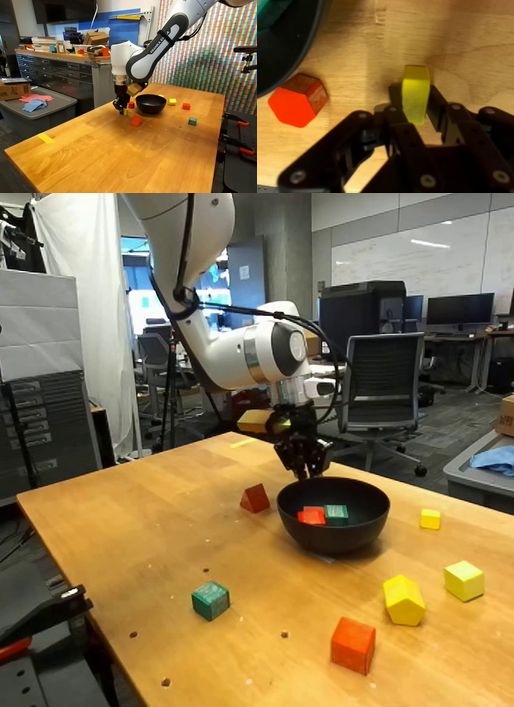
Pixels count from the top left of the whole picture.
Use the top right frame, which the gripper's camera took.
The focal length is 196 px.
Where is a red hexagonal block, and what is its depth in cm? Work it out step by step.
Pixel: (293, 107)
Edge pixels: (277, 118), (322, 82)
Span in pixels = √((322 - 277)² + (118 - 82)²) = 58 px
Real span ≈ 4.9 cm
Distance from the camera = focal length × real span / span in pixels = 196 × 4.9 / 58 = 16.6 cm
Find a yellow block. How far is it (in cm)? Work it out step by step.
Pixel: (415, 94)
Edge pixels: (401, 94), (428, 95)
Span in pixels = √((428 - 401)² + (95 - 94)²) = 27 px
Real span ≈ 2.0 cm
Distance from the camera = focal length × real span / span in pixels = 196 × 2.0 / 27 = 14.5 cm
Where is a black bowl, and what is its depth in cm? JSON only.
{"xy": [313, 34], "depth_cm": 10.7}
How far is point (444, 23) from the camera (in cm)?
15.0
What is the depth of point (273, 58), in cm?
14.6
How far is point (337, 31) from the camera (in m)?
0.164
